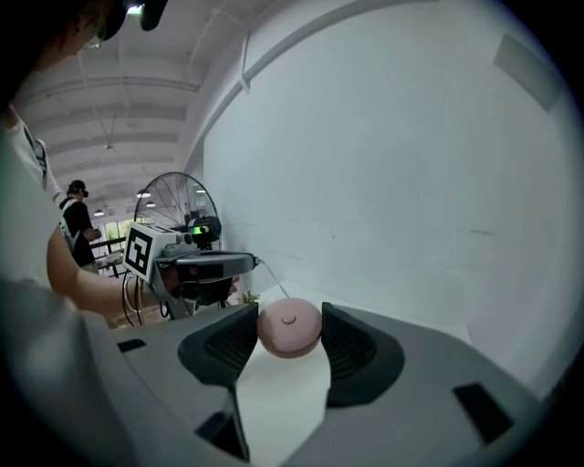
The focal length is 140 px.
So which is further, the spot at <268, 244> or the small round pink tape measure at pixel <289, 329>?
The spot at <268, 244>
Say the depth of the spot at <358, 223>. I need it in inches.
16.6 in
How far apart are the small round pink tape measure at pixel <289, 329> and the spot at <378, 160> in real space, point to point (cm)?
46.8 cm
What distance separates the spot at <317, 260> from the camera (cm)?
55.5 cm
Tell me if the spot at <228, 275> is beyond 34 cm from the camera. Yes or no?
No
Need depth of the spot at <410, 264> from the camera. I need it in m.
0.331 m
